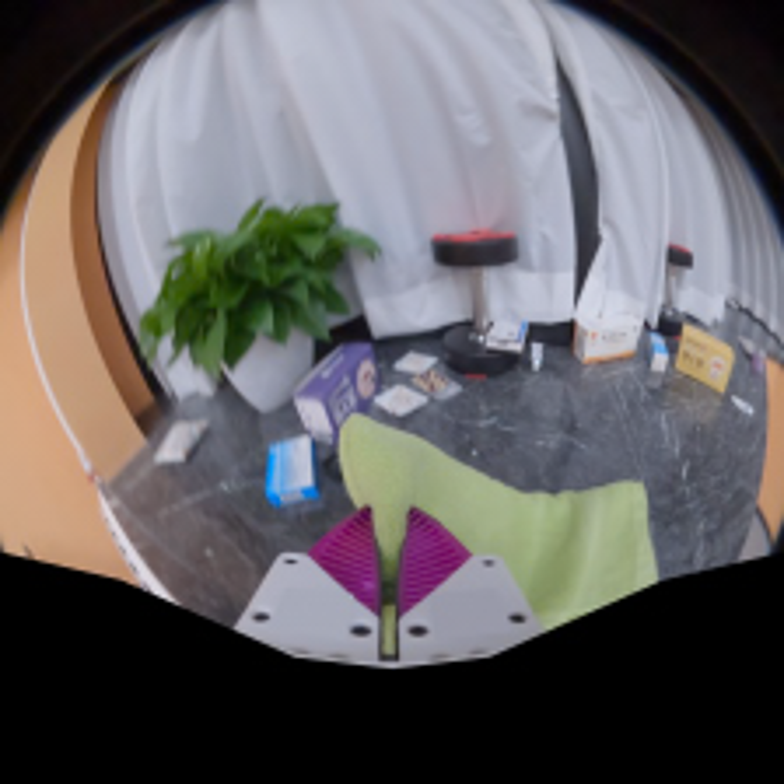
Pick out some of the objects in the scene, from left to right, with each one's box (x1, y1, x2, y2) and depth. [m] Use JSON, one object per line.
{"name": "green potted plant", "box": [140, 200, 382, 413], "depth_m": 0.430}
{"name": "white packet", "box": [154, 420, 210, 466], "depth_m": 0.543}
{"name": "blue box", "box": [266, 434, 322, 508], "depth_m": 0.407}
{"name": "purple box", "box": [294, 343, 378, 444], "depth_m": 0.493}
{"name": "white packet", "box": [374, 385, 427, 416], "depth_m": 0.555}
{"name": "white packet", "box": [396, 354, 438, 374], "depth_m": 0.665}
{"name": "white tissue box", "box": [574, 315, 644, 364], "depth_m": 0.526}

